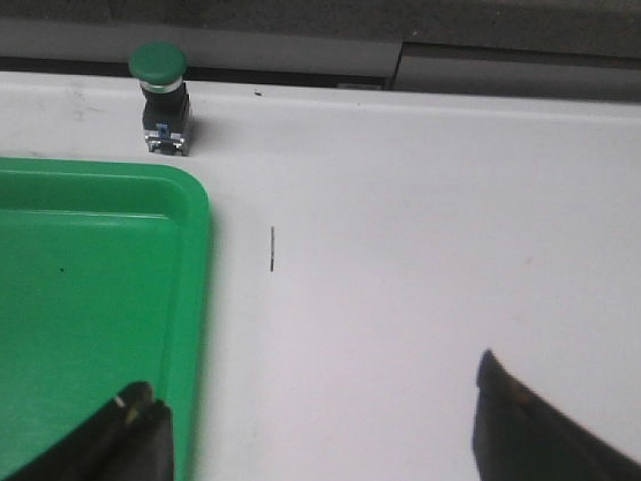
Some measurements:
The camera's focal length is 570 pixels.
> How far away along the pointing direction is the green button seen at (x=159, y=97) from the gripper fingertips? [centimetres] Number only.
30.6
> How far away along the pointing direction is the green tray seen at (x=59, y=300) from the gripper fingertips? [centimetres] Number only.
22.9
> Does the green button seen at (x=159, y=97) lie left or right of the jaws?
left
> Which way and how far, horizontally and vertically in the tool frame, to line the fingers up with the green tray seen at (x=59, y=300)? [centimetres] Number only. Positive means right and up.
(-16.1, -7.7)
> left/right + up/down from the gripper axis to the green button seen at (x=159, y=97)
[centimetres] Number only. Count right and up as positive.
(-10.7, 4.0)
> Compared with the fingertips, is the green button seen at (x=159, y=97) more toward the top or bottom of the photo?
top
